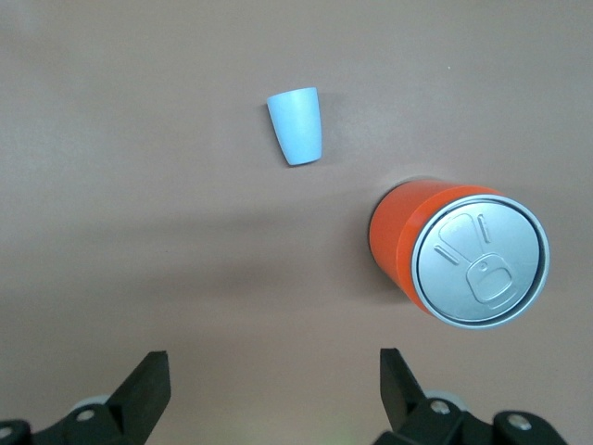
Q: For a vector drawn from the can located at (459, 256) to the cup located at (296, 125) in image coordinates, does its horizontal component point left or right?
A: left
Q: Is the can located at (459, 256)'s pixel column index in the image lower than the cup located at (296, 125)'s?
A: no
